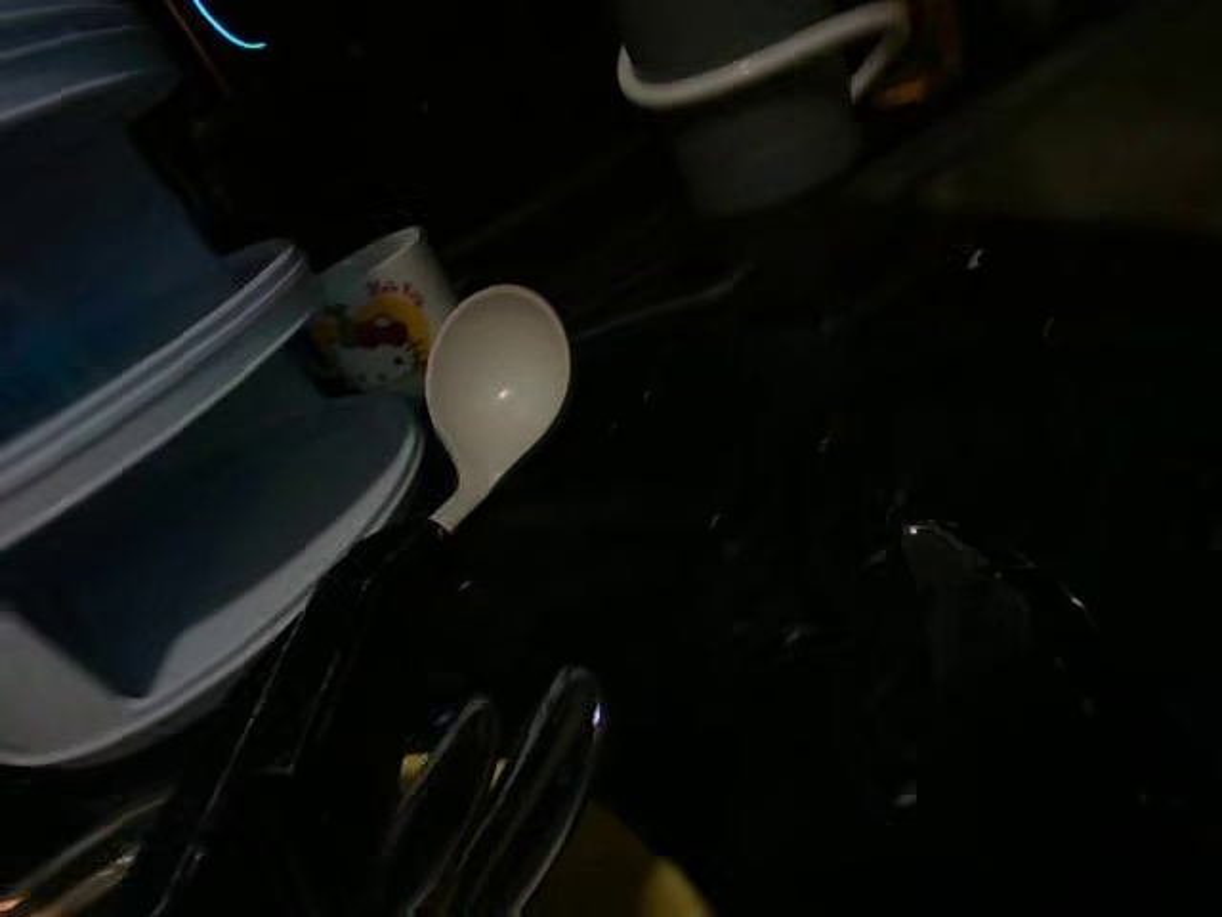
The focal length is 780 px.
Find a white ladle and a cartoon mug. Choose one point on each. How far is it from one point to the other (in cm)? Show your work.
White ladle: at (493, 377), depth: about 34.1 cm
Cartoon mug: at (384, 318), depth: about 41.4 cm
Difference in the image plane: about 7.9 cm
Depth difference = 41.4 - 34.1 = 7.3 cm
Straight-line distance = sqrt(difference in the image plane^2 + depth difference^2) = sqrt(7.9^2 + 7.3^2) = 10.8 cm
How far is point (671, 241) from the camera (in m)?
0.487
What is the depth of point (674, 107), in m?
0.435
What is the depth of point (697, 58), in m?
0.416
